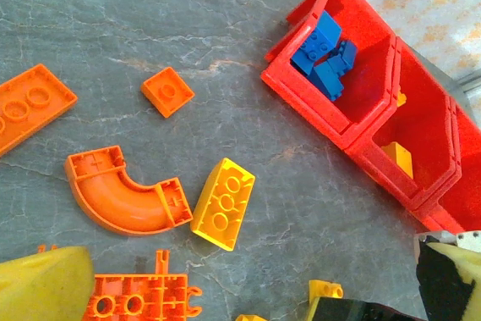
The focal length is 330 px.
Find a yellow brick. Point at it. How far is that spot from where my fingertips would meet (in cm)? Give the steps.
Where the fingertips would meet: pixel (252, 262), depth ≈ 9.4 cm
Yellow brick: pixel (224, 203), depth ≈ 25.3 cm
Ahead = object depth - fingertip depth = 25.3 - 9.4 = 15.9 cm
Right of the fingertips ≈ -2.0 cm
Down from the fingertips ≈ 1.4 cm
Straight-line distance = √(ahead² + right² + down²) = √(15.9² + (-2.0)² + 1.4²) = 16.1 cm
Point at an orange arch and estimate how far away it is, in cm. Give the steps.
Location: (122, 197)
Edges: (65, 161), (179, 224)
Span in pixels = √((179 - 65)² + (224 - 161)²) = 130 px
Physical span ≈ 8.2 cm
Depth = focal length · physical span / span in pixels = 330 · 8.2 / 130 = 20.8 cm
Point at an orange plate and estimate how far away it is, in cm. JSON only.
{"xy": [139, 306], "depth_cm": 18.7}
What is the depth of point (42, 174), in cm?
20.3
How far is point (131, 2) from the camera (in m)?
0.293
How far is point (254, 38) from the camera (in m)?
0.378
